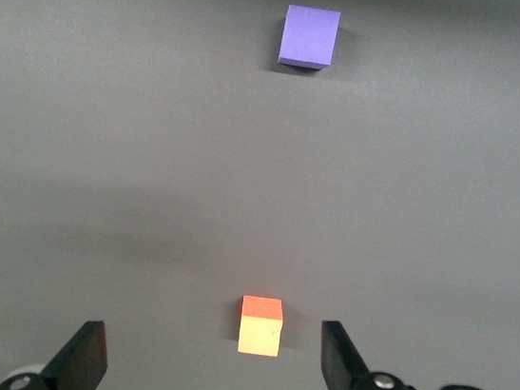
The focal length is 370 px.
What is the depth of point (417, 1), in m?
0.469
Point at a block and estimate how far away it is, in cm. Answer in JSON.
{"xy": [311, 29], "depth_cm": 43.7}
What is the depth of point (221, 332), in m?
0.611
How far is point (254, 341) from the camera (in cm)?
54.2
